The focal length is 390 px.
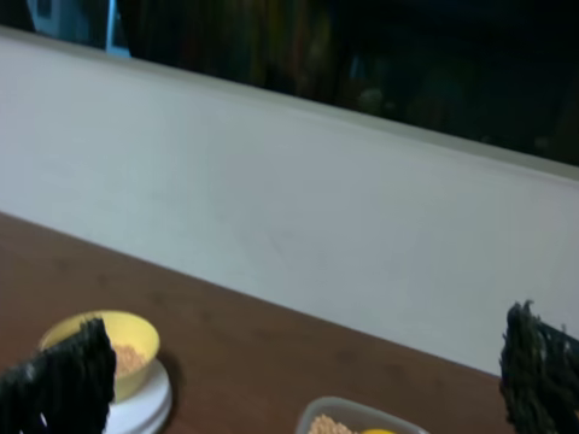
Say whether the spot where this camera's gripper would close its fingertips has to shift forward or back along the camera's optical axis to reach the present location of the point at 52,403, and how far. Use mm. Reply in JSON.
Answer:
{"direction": "back", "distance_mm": 23}

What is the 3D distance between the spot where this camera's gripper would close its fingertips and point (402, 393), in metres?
0.562

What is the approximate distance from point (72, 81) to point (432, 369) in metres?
0.830

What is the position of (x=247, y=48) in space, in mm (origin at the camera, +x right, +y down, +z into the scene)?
(-71, -289, 672)

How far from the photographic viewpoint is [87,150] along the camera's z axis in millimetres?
771

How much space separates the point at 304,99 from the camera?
0.670 meters

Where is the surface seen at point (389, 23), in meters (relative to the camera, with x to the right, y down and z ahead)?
(0.158, -0.306, 0.611)

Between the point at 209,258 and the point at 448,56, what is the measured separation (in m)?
0.549

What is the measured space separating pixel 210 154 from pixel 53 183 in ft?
1.182

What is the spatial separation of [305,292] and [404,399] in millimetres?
250

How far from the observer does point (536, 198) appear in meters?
0.596

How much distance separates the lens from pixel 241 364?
1.888ft

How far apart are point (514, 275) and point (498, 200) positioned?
130 millimetres

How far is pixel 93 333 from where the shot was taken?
0.088 m

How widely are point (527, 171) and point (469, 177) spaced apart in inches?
3.31

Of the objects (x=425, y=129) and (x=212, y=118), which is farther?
(x=212, y=118)

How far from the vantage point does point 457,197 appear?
624 millimetres

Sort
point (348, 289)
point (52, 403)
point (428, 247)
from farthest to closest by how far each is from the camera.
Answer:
1. point (348, 289)
2. point (428, 247)
3. point (52, 403)

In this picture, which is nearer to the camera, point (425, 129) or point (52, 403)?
point (52, 403)

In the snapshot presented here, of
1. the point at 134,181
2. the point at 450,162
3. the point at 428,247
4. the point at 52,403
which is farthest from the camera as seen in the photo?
the point at 134,181

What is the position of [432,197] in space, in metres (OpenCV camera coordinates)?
(0.234, -0.032, 0.633)

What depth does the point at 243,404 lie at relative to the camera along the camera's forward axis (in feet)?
1.657

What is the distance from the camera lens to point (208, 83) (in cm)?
68.1

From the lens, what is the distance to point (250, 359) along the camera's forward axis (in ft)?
1.936

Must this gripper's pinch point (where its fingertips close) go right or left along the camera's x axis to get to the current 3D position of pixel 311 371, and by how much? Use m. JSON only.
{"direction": "right", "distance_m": 0.032}

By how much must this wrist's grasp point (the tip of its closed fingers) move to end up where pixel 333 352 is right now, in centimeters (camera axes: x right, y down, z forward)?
(7.1, 18.9, 54.8)

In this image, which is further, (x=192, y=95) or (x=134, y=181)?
(x=134, y=181)
